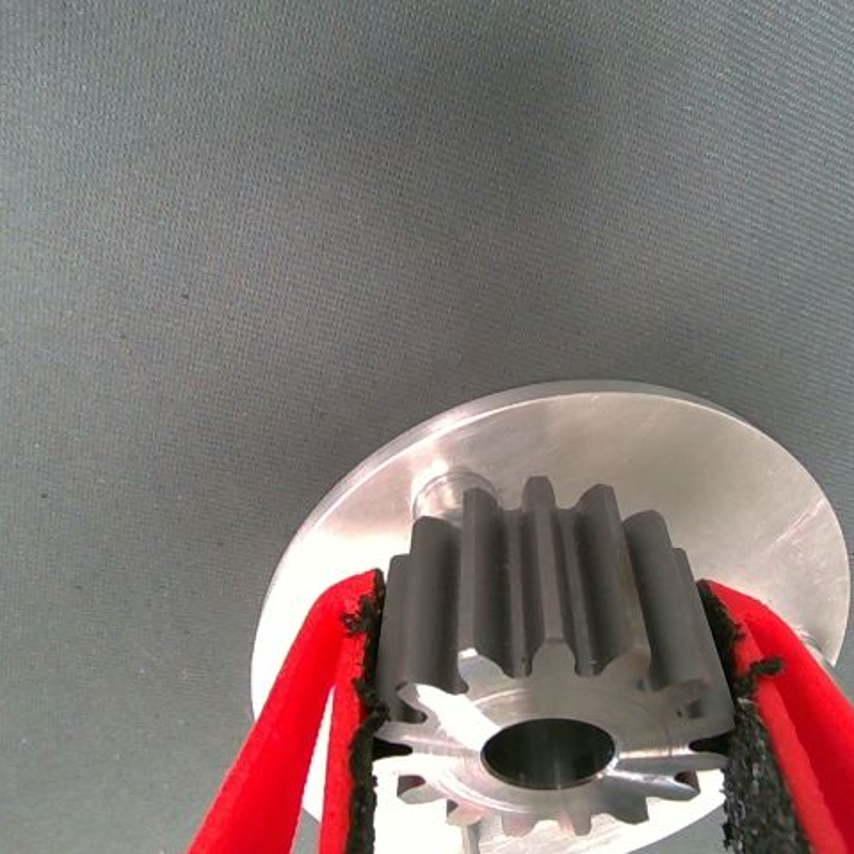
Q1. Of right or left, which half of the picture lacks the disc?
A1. Left.

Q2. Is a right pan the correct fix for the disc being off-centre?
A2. Yes.

